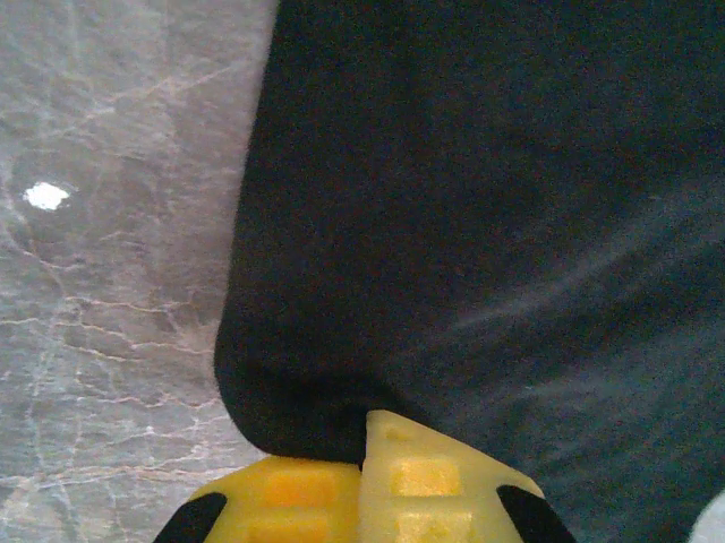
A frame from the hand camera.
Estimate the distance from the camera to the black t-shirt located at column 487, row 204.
Looks like 9.1 cm.
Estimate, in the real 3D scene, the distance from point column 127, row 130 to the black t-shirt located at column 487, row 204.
About 6.8 cm.
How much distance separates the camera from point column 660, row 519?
16.1 cm.
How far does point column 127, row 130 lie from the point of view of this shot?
I'd say 7.3 cm.
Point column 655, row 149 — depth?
9.5 cm from the camera.
